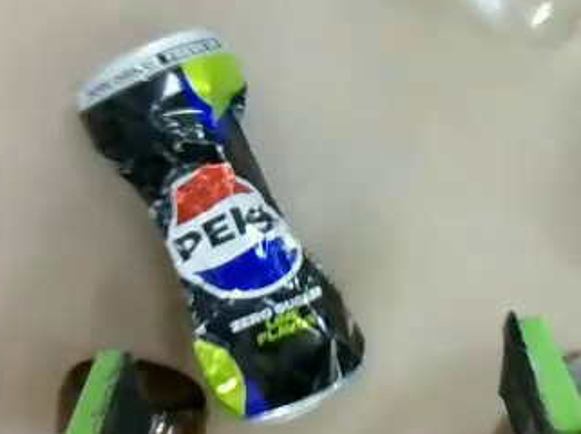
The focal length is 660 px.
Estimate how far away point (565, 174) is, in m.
0.28
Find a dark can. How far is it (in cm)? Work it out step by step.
Position in the image: (279, 340)
Edge pixels: (140, 49), (310, 407)
Apparent size = sqrt((310 - 140)^2 + (407 - 49)^2) = 396 px
Physical size ≈ 12.8 cm
Distance = focal length * physical size / apparent size = 660 * 12.8 / 396 = 21.3 cm
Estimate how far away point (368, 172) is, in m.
0.26
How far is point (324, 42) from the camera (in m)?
0.26
